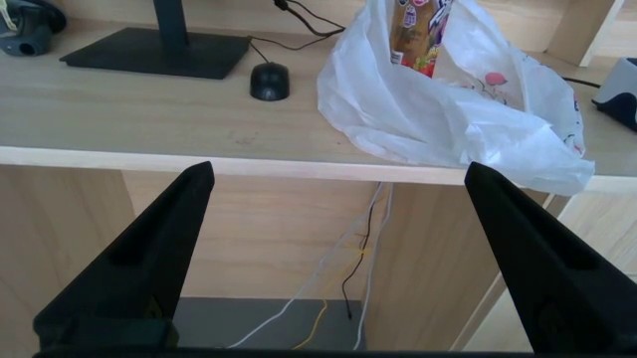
Question: From this vantage point, how far off is the spot at (42, 76)?
Options: 17 in | 33 in | 67 in
Answer: 17 in

Question: What's the depth to the spot at (211, 103)?
Options: 11 in | 15 in
Answer: 15 in

Question: what is distance between the spot at (211, 103) and the bag at (449, 109)
Options: 6 in | 3 in | 11 in | 19 in
Answer: 11 in

